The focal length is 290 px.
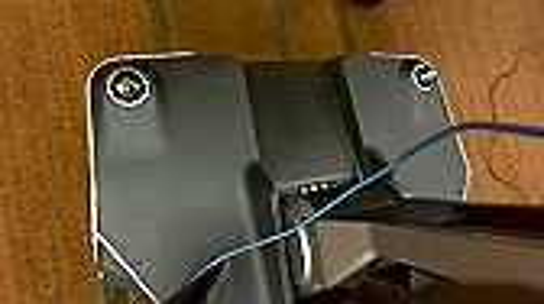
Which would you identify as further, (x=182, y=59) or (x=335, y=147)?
(x=335, y=147)

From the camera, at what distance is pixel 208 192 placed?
402 millimetres

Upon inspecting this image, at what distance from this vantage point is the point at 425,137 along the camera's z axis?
0.55m

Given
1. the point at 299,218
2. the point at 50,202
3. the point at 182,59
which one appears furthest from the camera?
the point at 50,202

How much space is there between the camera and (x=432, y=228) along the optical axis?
0.667 feet

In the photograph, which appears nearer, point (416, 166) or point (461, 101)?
point (416, 166)

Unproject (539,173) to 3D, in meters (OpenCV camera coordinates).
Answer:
(1.006, 0.079, 1.102)

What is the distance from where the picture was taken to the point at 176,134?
0.41m

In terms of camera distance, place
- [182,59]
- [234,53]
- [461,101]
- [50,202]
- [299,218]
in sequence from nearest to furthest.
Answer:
1. [299,218]
2. [182,59]
3. [50,202]
4. [234,53]
5. [461,101]

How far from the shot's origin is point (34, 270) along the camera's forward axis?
1.874ft

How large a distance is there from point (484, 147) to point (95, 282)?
121.6 centimetres

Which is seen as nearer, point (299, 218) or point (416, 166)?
point (299, 218)

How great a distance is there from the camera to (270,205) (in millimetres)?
378

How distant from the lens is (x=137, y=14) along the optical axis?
680 millimetres

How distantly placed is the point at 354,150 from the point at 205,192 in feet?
0.88

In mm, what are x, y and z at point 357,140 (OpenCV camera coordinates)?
(149, -20, 509)

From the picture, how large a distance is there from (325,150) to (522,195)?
996 millimetres

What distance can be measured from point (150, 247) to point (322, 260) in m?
0.21

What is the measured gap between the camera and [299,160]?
1.582 feet

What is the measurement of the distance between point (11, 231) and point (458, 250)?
0.73m

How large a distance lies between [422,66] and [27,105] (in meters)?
0.80

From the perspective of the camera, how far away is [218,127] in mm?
430

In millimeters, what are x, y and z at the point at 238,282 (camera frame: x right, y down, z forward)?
(-43, 168, 376)
